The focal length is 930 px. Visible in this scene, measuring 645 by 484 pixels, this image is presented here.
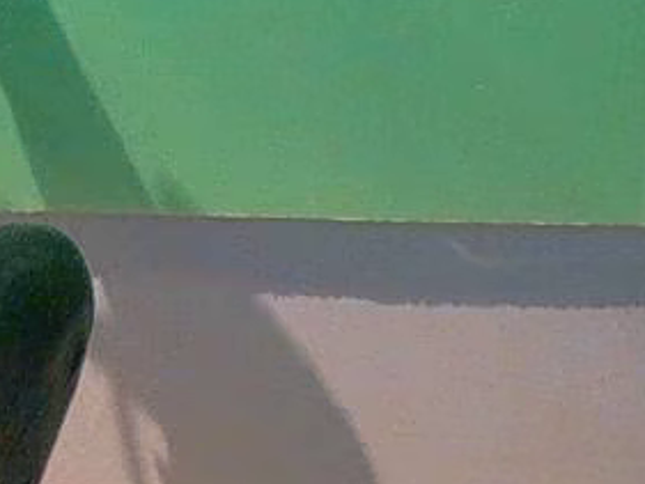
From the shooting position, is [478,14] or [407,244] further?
[407,244]

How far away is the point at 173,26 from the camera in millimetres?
315

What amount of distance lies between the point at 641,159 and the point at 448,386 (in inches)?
6.22

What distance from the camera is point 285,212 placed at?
358 millimetres

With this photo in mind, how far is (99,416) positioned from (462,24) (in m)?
0.32

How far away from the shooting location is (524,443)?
440 mm

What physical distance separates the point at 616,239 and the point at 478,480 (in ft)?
0.57

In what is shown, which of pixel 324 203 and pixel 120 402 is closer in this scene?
pixel 324 203

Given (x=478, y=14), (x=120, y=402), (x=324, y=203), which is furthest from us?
(x=120, y=402)

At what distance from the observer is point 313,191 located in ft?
1.15

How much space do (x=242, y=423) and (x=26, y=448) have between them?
1.335 feet

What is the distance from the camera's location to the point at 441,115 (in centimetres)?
31.3

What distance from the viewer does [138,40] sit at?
0.32m

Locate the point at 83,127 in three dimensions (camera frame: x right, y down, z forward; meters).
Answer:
(-0.092, -0.044, 0.355)

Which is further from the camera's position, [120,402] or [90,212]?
[120,402]

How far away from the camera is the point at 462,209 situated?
0.34m

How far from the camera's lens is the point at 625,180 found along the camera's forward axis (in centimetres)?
31.3

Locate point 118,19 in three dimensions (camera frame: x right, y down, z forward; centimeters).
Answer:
(-7.1, -7.7, 31.9)

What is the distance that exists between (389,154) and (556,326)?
0.367ft

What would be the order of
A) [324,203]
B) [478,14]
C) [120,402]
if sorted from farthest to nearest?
[120,402]
[324,203]
[478,14]

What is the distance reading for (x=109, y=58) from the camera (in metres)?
0.33

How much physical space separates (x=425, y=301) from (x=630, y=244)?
0.09 meters

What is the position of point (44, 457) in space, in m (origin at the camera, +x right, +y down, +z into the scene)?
(-0.027, 0.021, 0.092)
